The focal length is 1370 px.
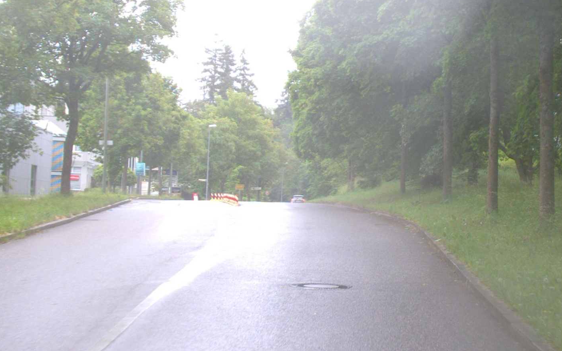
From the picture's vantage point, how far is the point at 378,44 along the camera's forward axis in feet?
138

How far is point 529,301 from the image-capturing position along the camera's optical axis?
1344cm

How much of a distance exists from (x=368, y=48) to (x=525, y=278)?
29.1 metres

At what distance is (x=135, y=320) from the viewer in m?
12.7

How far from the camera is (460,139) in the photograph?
44552mm

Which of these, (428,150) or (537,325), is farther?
(428,150)

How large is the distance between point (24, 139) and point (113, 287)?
25.5 meters

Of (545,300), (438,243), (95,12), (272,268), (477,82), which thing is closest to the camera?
(545,300)

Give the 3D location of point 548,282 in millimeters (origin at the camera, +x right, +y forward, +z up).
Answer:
(2942, 14999, -1168)

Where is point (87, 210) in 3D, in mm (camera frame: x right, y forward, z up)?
(-5167, 36703, -929)

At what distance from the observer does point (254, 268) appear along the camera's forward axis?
18.8m

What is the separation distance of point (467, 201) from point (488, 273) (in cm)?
2279

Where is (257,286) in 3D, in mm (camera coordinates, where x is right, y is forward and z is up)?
(-281, 15912, -1278)

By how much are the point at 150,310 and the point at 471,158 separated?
40.9 m

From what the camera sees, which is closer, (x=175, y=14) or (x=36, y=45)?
(x=36, y=45)

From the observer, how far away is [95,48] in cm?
5229

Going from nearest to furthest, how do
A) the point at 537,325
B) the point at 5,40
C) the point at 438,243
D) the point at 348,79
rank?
the point at 537,325
the point at 438,243
the point at 5,40
the point at 348,79

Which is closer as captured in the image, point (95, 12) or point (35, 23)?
point (35, 23)

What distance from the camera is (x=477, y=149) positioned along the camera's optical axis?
4711cm

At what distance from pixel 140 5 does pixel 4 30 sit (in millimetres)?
14524

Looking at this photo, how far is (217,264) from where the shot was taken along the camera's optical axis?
64.1 ft

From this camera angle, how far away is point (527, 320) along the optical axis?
1248 centimetres

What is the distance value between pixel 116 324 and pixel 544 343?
383cm
